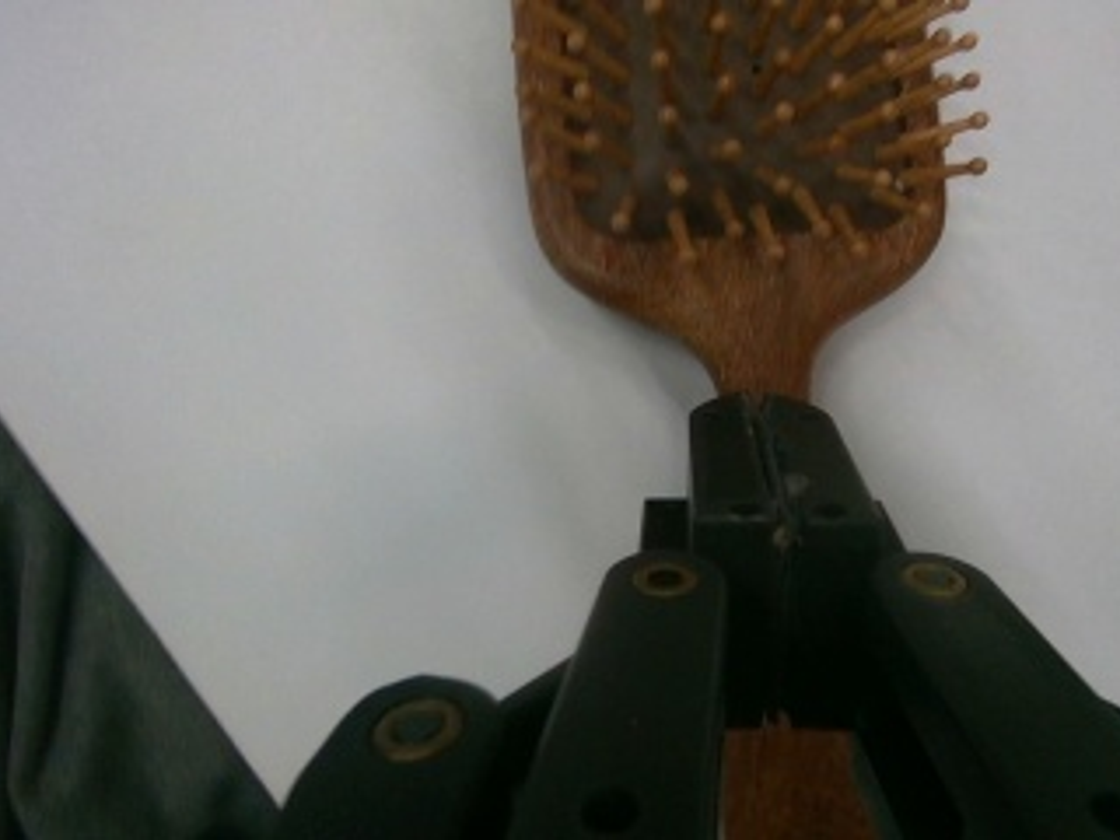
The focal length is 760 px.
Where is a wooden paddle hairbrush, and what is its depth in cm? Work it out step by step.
Pixel: (736, 138)
Endpoints: (530, 199), (943, 199)
Size in the image = 943 - 530 = 413 px
Real size ~ 7.3 cm
Depth = focal length * real size / size in the image = 760 * 7.3 / 413 = 13.4 cm
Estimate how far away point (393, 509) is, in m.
0.144
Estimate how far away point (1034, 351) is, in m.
0.165
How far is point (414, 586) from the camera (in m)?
0.143
